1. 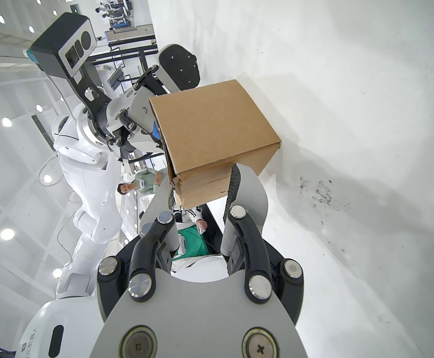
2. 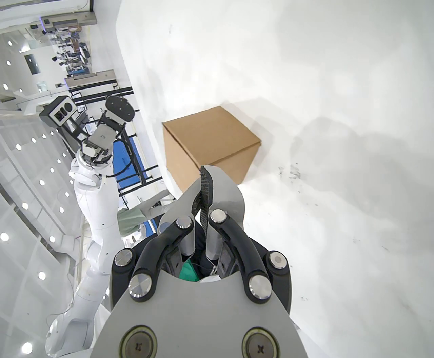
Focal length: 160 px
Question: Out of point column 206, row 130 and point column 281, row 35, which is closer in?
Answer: point column 281, row 35

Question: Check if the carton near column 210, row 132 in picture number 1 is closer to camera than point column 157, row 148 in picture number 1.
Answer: yes

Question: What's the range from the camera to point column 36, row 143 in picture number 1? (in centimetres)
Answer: 365.4

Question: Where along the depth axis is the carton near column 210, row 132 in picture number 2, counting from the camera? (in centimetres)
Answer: 18.2

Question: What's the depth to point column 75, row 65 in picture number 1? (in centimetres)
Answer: 16.2

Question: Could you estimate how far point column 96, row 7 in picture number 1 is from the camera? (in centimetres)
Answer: 373.2

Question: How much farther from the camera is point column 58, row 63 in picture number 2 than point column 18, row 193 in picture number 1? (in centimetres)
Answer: 91.9

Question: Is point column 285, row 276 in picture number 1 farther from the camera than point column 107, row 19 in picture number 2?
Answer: no

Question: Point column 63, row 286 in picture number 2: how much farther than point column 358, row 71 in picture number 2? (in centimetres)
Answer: 380.3

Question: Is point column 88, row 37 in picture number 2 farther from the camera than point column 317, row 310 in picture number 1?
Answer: yes

